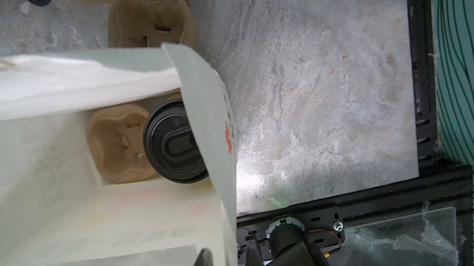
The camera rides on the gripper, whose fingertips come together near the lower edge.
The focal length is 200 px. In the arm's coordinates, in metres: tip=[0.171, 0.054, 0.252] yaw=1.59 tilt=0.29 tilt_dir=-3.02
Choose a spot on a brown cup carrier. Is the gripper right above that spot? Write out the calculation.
Brown cup carrier: pixel (106, 129)
Going straight down, the gripper lands at: (230, 149)
Error right in the image ≈ -0.177 m
Error up in the image ≈ 0.036 m
Image right, in the arm's axes = (cos(yaw), sin(yaw)) = (cos(1.59), sin(1.59)) = (-0.019, 1.000)
Image up, in the arm's axes = (-sin(yaw), cos(yaw)) = (-1.000, -0.019)
Move = error right × image right + error up × image up = -0.177 × (-0.019, 1.000) + 0.036 × (-1.000, -0.019) = (-0.033, -0.178) m
Target = tip + move = (0.171, 0.054) + (-0.033, -0.178) = (0.138, -0.124) m
Distance to move = √((-0.033)² + (-0.178)²) = 0.181 m
Lined up (within 0.02 m)? 0.181 ≥ 0.02, so no
